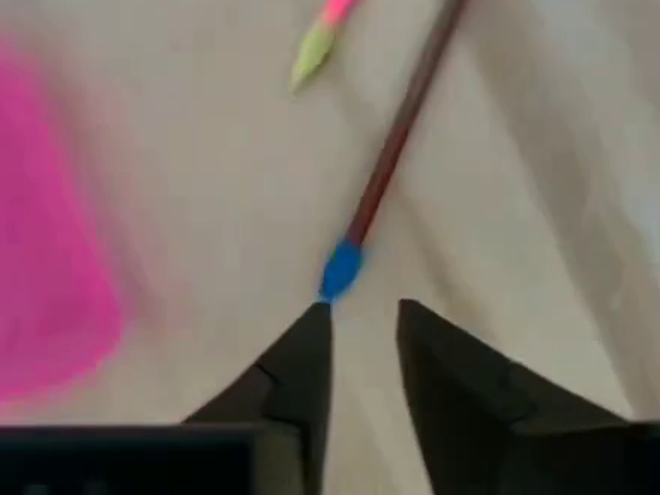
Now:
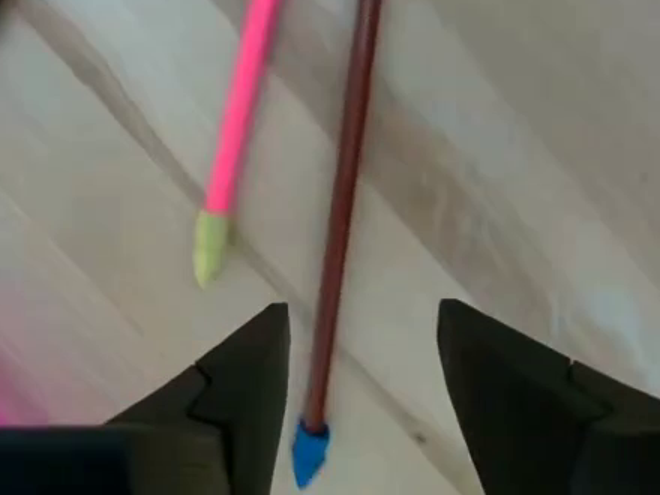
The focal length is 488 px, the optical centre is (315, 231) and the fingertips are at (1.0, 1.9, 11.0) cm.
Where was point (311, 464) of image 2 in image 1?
[344, 276]
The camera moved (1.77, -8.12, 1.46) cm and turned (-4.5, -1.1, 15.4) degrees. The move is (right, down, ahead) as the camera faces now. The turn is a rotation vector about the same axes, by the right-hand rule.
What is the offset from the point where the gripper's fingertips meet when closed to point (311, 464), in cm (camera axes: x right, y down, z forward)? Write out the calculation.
In image 1: (344, 276)
Lens distortion: small
Corrected for the turn = (344, 276) rotated by (4.5, 1.1, -15.4) degrees = (359, 228)
Parallax in y = 228 - 464 = -236 px
Pixels from centre = 228 - 231 = -3 px
Depth = (focal length * move down - pixels from centre * move ahead) / parallax = (488 * (-8.12) - (-3) * 1.46) / (-236) = (-3962.56 - (-4.38)) / (-236) = -3958.18 / (-236) = 16.8 cm
Right of the camera = (x - centre x) * depth / focal length = (311 - 315) * 16.8 / 488 = -0.1 cm
Down from the camera = (y - centre y) * depth / focal length = (464 - 231) * 16.8 / 488 = 8.0 cm
From the fingertips = (right, down, depth) - fingertips = (-0.1, 8.0, 16.8) - (1.0, 1.9, 11.0) = (-1.1, 6.1, 5.8) cm
Between the fingers? no
